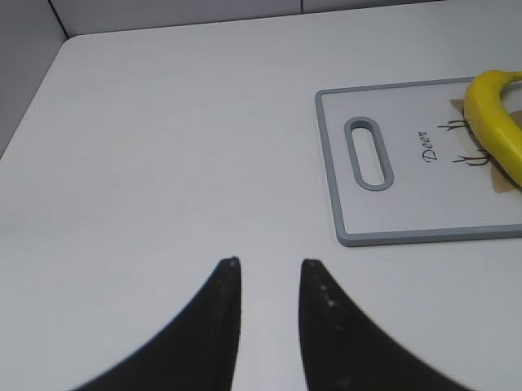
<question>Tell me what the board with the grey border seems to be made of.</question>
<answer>It seems to be made of plastic.</answer>
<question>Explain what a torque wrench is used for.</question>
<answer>A torque wrench is used to tighten bolts or nuts to a specific torque.</answer>
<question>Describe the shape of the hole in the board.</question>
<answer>A long rounded slot</answer>
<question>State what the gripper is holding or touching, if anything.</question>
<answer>The gripper doesn't appear to be holding or touching anything.</answer>
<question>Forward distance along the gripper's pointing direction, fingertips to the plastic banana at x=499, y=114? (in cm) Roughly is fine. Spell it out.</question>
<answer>Thirty-one centimetres.</answer>
